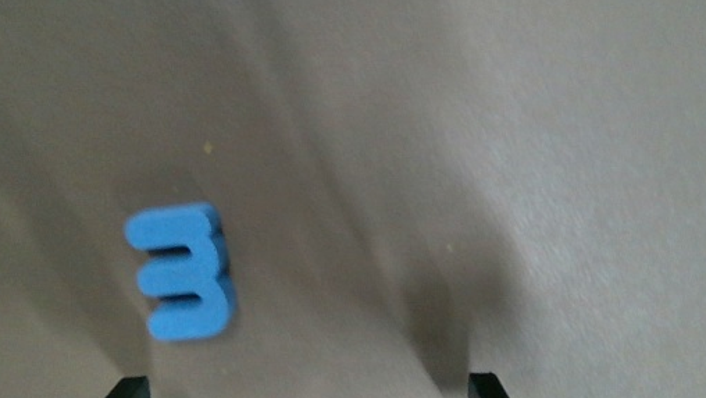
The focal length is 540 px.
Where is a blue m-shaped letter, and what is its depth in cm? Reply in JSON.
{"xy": [182, 273], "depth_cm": 14.6}
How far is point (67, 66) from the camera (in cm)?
14.2
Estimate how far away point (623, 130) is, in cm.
13.9
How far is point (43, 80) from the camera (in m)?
0.143
